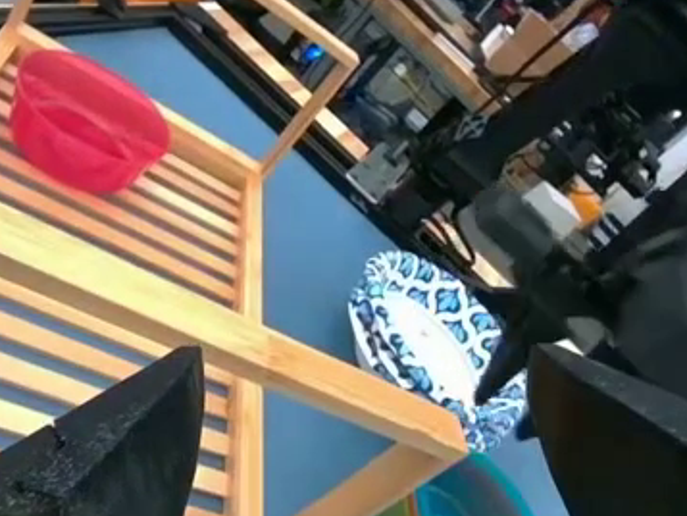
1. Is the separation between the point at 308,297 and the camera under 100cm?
Yes
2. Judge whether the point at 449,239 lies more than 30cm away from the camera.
Yes
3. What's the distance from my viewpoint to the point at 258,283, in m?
It's roughly 0.504m from the lens.
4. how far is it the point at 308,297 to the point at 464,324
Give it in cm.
16.5cm or so.
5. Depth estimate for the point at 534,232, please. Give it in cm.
Looks like 30.2cm.
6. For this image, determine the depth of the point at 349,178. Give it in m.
The point at 349,178 sits about 0.768m away.
